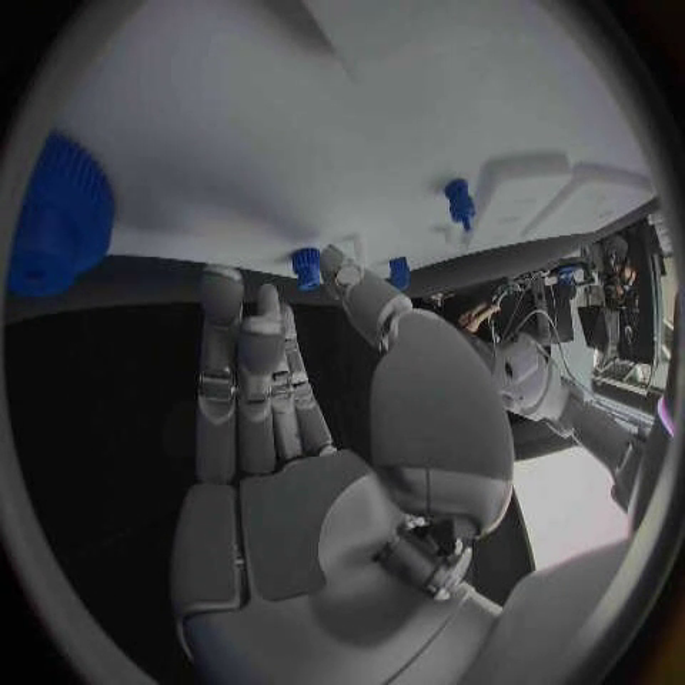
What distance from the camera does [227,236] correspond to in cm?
8.3

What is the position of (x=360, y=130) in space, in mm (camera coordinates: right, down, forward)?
(8, -54, 48)

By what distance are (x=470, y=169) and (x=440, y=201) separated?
29 mm

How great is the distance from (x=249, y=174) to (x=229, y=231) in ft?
0.107

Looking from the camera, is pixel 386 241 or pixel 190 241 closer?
pixel 190 241

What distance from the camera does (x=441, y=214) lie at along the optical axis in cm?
10.8

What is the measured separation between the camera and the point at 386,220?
0.109 m

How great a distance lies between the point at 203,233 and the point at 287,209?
4.1 centimetres

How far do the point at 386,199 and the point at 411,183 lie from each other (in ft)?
0.049

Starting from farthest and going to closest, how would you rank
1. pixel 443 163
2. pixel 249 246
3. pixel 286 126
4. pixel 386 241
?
pixel 386 241, pixel 249 246, pixel 443 163, pixel 286 126

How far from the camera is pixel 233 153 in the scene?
0.045 meters

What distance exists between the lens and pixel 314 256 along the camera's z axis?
12.3 centimetres

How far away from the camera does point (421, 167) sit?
0.066 m

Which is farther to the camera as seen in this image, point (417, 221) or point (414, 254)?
point (414, 254)

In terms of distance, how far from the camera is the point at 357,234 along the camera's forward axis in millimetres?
121

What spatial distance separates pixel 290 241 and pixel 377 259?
0.096 m

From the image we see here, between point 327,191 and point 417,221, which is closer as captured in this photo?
point 327,191

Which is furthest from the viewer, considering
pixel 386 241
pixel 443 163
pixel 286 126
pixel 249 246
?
pixel 386 241

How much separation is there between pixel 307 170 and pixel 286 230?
0.039m

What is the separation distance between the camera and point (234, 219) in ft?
0.242

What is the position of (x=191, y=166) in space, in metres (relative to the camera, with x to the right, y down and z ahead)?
(-0.046, -0.044, 0.042)

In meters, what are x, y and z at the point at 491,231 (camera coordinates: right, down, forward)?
(0.144, -0.081, 0.134)

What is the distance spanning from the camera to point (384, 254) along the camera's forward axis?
0.555 ft
